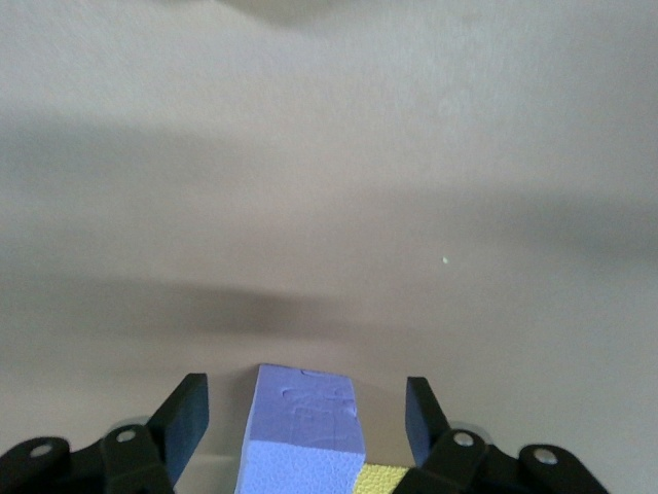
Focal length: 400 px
Tell me how far into the scene pixel x=573, y=384 sits, measured from the camera. Use millimetres. No need to be exact. Just the number. -> 270
From the camera, how far is pixel x=302, y=314, in millimetres? No need to be exact. Just the number. -> 235
Which is farther out, pixel x=35, y=134 or pixel x=197, y=406? -> pixel x=35, y=134
Quick one: depth of pixel x=218, y=477, in millimetres? No need to be exact. Just the number. -> 271
the camera and pixel x=548, y=129 more than 500 millimeters apart? -> no
Find the real distance, not the image one, between pixel x=35, y=134 and pixel x=218, y=477. Use millimetres. No need to be exact. Just the number. -> 235
Please determine how far apart pixel x=366, y=244 and pixel x=573, y=384 are. Use millimetres. No need to be exact. Just the number. -> 180
